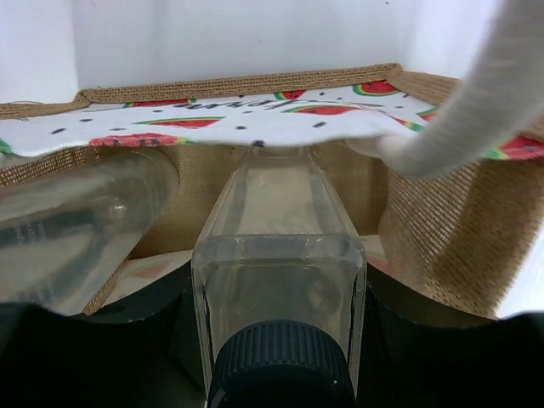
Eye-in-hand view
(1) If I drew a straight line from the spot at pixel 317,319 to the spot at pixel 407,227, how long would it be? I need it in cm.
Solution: 9.6 centimetres
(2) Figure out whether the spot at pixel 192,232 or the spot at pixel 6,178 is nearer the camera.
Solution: the spot at pixel 6,178
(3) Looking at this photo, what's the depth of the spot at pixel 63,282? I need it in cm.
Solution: 13.2 centimetres
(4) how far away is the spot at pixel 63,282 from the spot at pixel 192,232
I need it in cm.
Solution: 13.0 centimetres
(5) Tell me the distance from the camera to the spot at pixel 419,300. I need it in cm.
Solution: 8.0 centimetres
